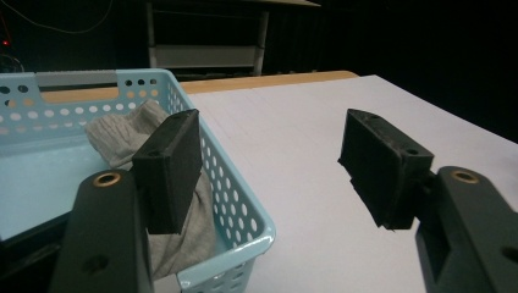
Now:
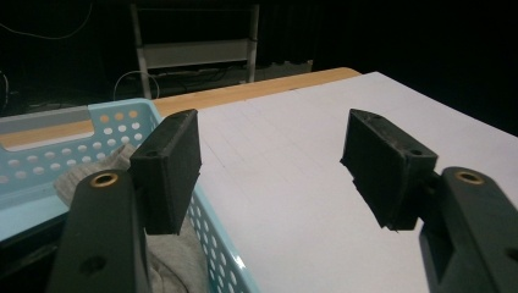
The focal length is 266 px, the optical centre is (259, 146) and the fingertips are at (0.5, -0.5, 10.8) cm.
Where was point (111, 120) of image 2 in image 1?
[134, 85]
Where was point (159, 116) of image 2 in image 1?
[179, 85]
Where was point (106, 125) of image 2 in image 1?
[129, 89]
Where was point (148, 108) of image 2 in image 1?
[167, 77]
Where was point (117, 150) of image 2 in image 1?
[139, 105]
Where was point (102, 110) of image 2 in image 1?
[127, 75]
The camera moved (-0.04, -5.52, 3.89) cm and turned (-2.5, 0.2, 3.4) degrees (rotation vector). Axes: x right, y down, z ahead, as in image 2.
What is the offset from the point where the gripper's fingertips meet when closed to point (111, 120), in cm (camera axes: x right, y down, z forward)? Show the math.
In image 1: (134, 85)
Lens distortion: small
With the camera's turn undone = (134, 85) rotated by (2.5, -0.2, -3.4) degrees = (128, 80)
Shift in y = 80 - 120 = -40 px
Pixels from centre = 80 - 146 = -66 px
Depth = (focal length * move down - pixels from centre * move ahead) / shift = (266 * (-5.52) - (-66) * 3.89) / (-40) = (-1468.32 - (-256.74)) / (-40) = -1211.58 / (-40) = 30.3 cm
Right of the camera ~ -17.0 cm
Down from the camera ~ -3.1 cm
Offset = (right, down, depth) - fingertips = (-17.0, -3.1, 30.3) - (0.5, -0.5, 10.8) = (-17.5, -2.6, 19.5) cm
Would closing now pinch that exact spot? no
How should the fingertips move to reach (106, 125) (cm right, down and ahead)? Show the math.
In image 1: (129, 89)
Lens distortion: small
With the camera's turn undone = (129, 89) rotated by (2.5, -0.2, -3.4) degrees = (123, 85)
Shift in y = 85 - 125 = -40 px
Pixels from centre = 85 - 146 = -61 px
Depth = (focal length * move down - pixels from centre * move ahead) / shift = (266 * (-5.52) - (-61) * 3.89) / (-40) = (-1468.32 - (-237.29)) / (-40) = -1231.03 / (-40) = 30.8 cm
Right of the camera = (x - centre x) * depth / focal length = (106 - 259) * 30.8 / 266 = -17.7 cm
Down from the camera = (y - centre y) * depth / focal length = (125 - 146) * 30.8 / 266 = -2.4 cm
Offset = (right, down, depth) - fingertips = (-17.7, -2.4, 30.8) - (0.5, -0.5, 10.8) = (-18.2, -1.9, 20.0) cm
Would closing now pinch that exact spot? no
